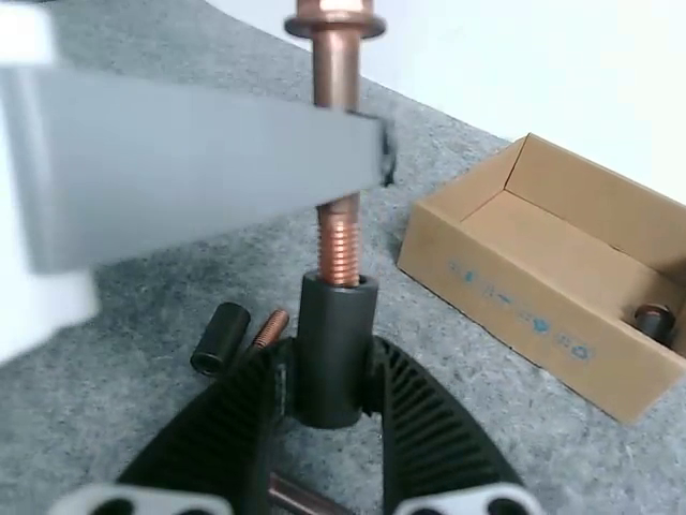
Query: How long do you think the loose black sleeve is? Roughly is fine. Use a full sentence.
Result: The actual length of the loose black sleeve is close to 37 millimeters.
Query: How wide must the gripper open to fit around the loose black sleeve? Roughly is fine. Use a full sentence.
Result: For the loose black sleeve, the width is 18 millimeters.
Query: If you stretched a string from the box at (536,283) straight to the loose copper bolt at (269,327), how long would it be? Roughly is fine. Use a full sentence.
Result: As the crow flies, the box to the loose copper bolt is 136 millimeters.
